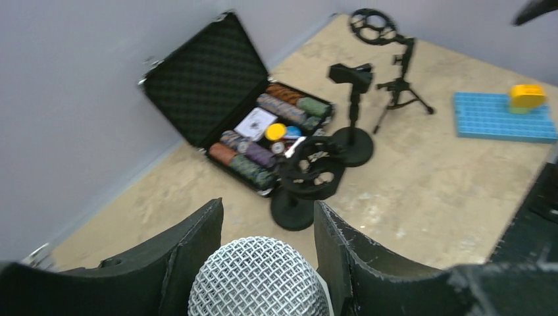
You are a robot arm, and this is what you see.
**Question:** The spot at [197, 226] or the spot at [92, 249]: which one is farther away from the camera?
**Answer:** The spot at [92, 249]

**Question:** How far away from the viewer does the spot at [54, 205] sit in meters?
**Answer:** 0.641 m

**Question:** distance camera the spot at [109, 90]
(Unit: meters)
**Answer:** 0.606 m

**Question:** How far into the scene is the spot at [298, 25], counting from the camera in meters?
**Answer:** 0.909 m

**Question:** In the actual world, the spot at [109, 90] is how far from the spot at [62, 263] in meters?
**Answer:** 0.403 m

**Question:** Give me the depth of the spot at [62, 263]. (Unit: meters)
**Answer:** 0.632 m

**Question:** what is distance between the spot at [92, 249] and the spot at [54, 205]
(Unit: meters)
**Answer:** 0.133 m

